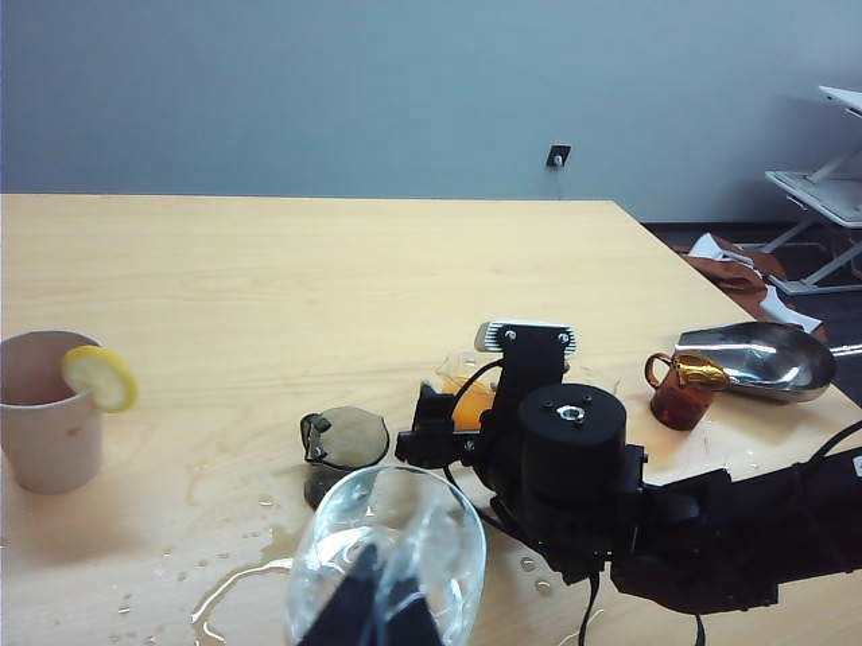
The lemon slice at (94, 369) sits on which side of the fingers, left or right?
left
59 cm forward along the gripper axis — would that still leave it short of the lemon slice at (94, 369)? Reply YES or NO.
NO
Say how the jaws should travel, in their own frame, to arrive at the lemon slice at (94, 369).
left: 20.3 cm; down: 12.4 cm; forward: 24.5 cm
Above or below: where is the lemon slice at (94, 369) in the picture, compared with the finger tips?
above
